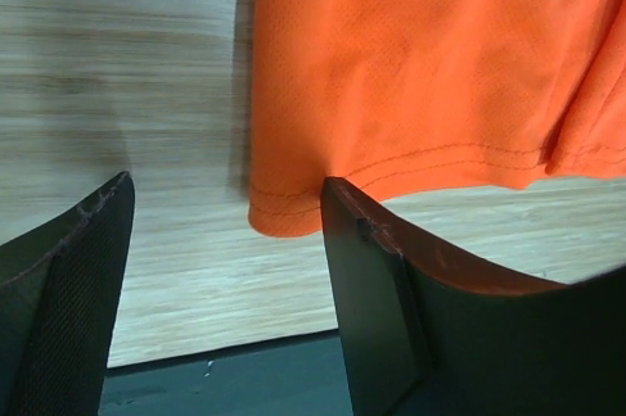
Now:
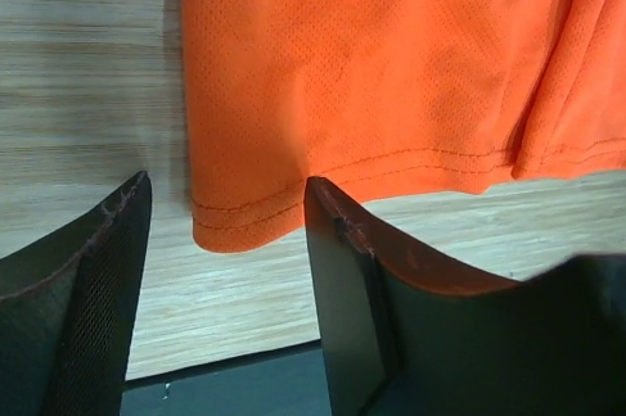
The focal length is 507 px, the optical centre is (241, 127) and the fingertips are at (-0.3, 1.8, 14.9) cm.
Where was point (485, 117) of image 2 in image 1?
[533, 115]
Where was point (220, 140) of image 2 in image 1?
[283, 130]
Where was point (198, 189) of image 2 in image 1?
[257, 175]
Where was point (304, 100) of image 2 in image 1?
[361, 93]
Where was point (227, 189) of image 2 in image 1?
[286, 176]
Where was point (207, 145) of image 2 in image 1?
[268, 134]
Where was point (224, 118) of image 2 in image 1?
[288, 109]
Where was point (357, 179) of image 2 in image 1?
[405, 171]
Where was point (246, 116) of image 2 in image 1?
[306, 106]
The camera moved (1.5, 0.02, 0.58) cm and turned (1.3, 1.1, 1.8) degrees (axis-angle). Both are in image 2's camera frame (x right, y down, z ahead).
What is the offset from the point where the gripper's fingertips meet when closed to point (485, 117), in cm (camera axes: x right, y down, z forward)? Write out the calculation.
In image 1: (533, 115)
Lens distortion: small
Without the rotation = (533, 115) rotated by (-1.3, -1.1, -1.8) degrees = (520, 118)
Shift in x = 520 − 485 = 35 px
Pixels from centre = 520 − 241 = 279 px
Depth = (focal length × move right − pixels from centre × move ahead) / shift = (507 × 1.5 − 279 × 0.58) / 35 = (760.5 − 161.82) / 35 = 598.68 / 35 = 17.1 cm
Right of the camera = (x − centre x) × depth / focal length = (485 − 241) × 17.1 / 507 = 8.2 cm
Down from the camera = (y − centre y) × depth / focal length = (117 − 127) × 17.1 / 507 = -0.3 cm
Offset = (right, down, depth) − fingertips = (8.2, -0.3, 17.1) − (-0.3, 1.8, 14.9) = (8.5, -2.1, 2.2) cm
Would closing now pinch that exact spot? no
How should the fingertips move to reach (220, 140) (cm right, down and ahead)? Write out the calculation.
In image 1: (283, 130)
Lens distortion: small
Without the rotation = (283, 130) rotated by (-1.3, -1.1, -1.8) degrees = (273, 140)
Shift in x = 273 − 220 = 53 px
Pixels from centre = 273 − 241 = 32 px
Depth = (focal length × move right − pixels from centre × move ahead) / shift = (507 × 1.5 − 32 × 0.58) / 53 = (760.5 − 18.56) / 53 = 741.94 / 53 = 14.0 cm
Right of the camera = (x − centre x) × depth / focal length = (220 − 241) × 14.0 / 507 = -0.6 cm
Down from the camera = (y − centre y) × depth / focal length = (140 − 127) × 14.0 / 507 = 0.4 cm
Offset = (right, down, depth) − fingertips = (-0.6, 0.4, 14.0) − (-0.3, 1.8, 14.9) = (-0.3, -1.4, -0.9) cm
Would closing now pinch that exact spot? maybe
